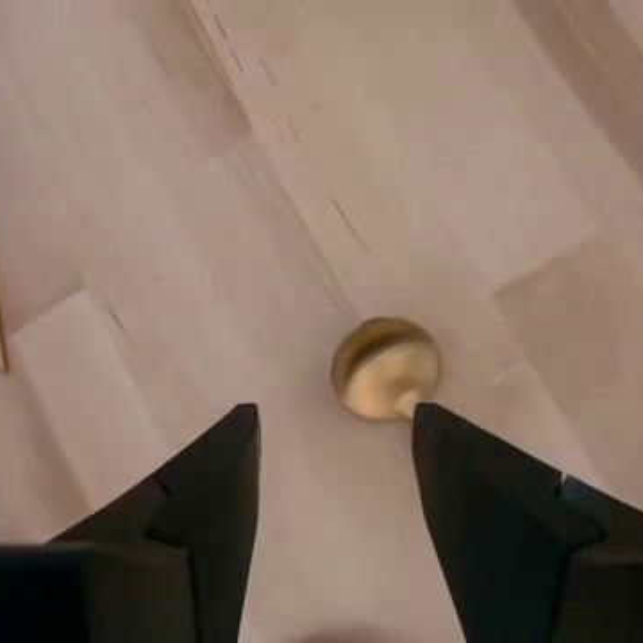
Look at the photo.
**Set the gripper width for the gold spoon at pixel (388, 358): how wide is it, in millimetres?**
39 millimetres, roughly.

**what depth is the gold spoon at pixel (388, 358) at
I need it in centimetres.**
It's about 20.2 centimetres away.

